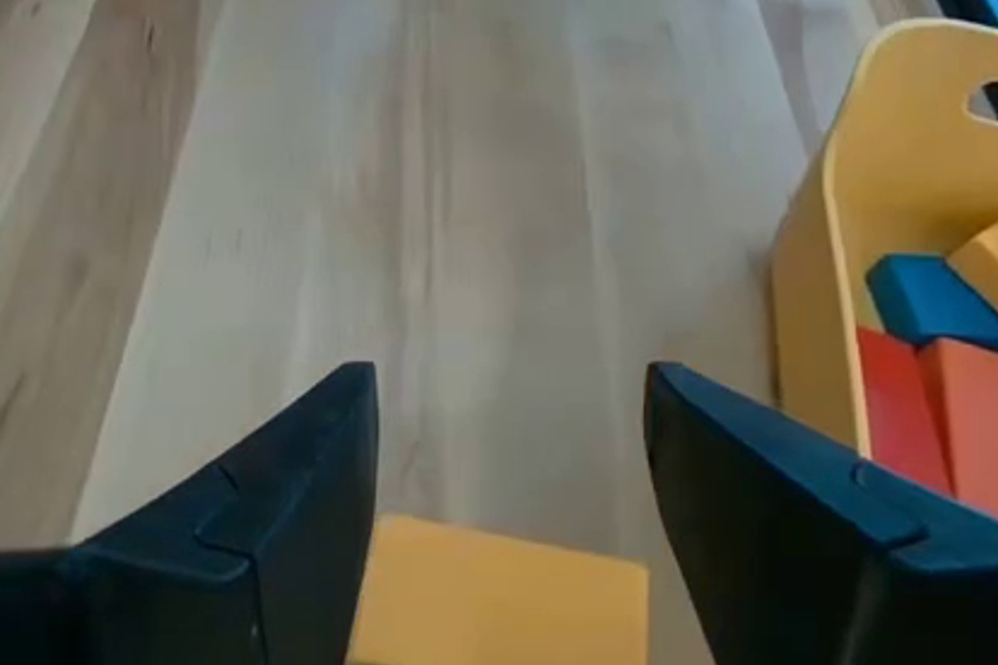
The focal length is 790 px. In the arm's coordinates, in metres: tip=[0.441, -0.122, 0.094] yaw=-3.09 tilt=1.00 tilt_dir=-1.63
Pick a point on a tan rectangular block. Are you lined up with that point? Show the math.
Tan rectangular block: pixel (495, 601)
Going straight down, the gripper lands at: (440, 544)
Offset right in the image ≈ 0.011 m
Offset up in the image ≈ -0.012 m
Image right, in the arm's axes = (cos(yaw), sin(yaw)) = (cos(-3.09), sin(-3.09)) = (-0.999, -0.052)
Image up, in the arm's axes = (-sin(yaw), cos(yaw)) = (0.052, -0.999)
Move = offset right · image right + offset up · image up = 0.011 · (-0.999, -0.052) + (-0.012) · (0.052, -0.999) = (-0.012, 0.011) m
New position = tip + move = (0.441, -0.122) + (-0.012, 0.011) = (0.429, -0.111) m
Length of the move = √((-0.012)² + 0.011²) = 0.016 m
Lined up (within 0.02 m)? 0.016 < 0.02, so yes
